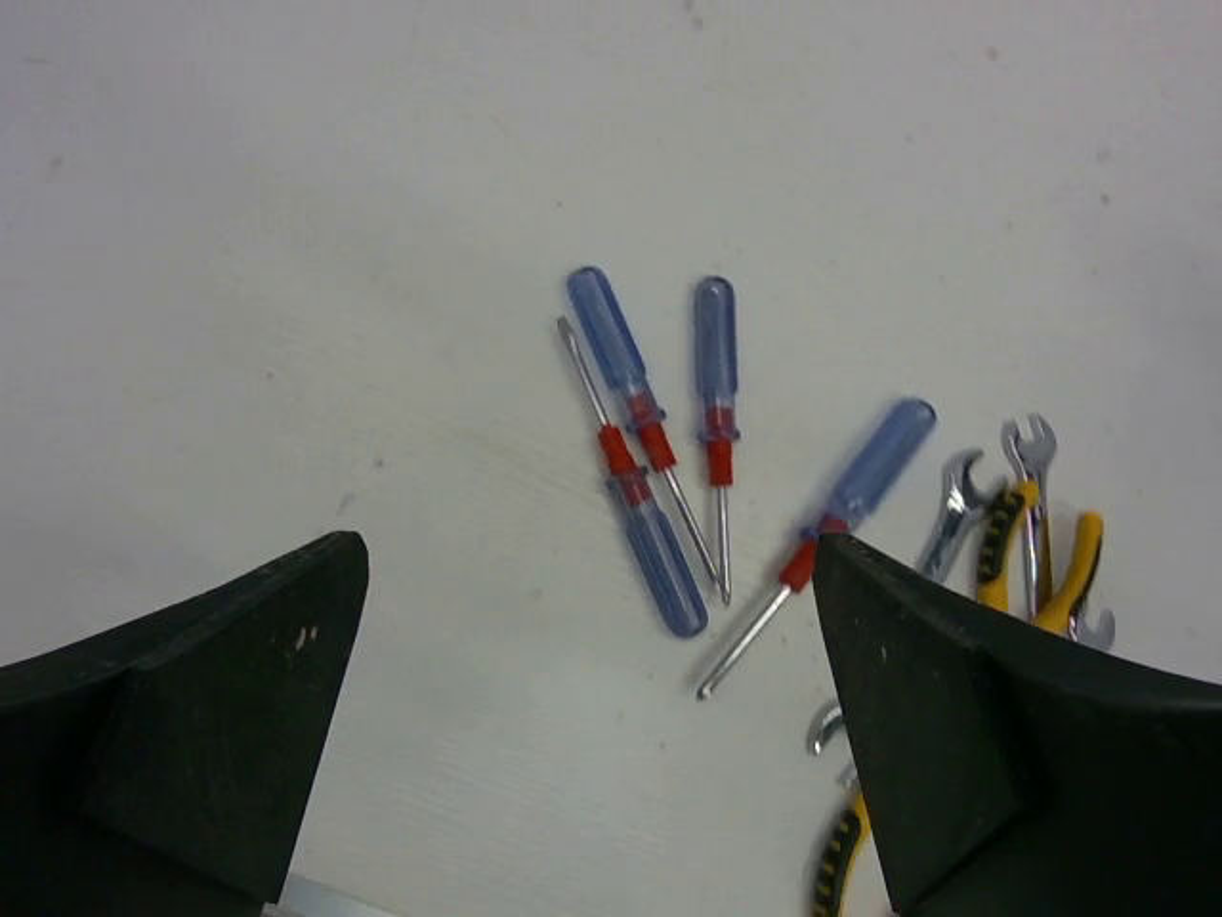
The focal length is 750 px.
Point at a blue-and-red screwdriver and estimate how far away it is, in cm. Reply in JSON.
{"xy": [652, 535], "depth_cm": 33.5}
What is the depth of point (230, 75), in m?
0.335
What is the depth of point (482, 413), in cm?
34.1
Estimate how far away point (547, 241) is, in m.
0.357
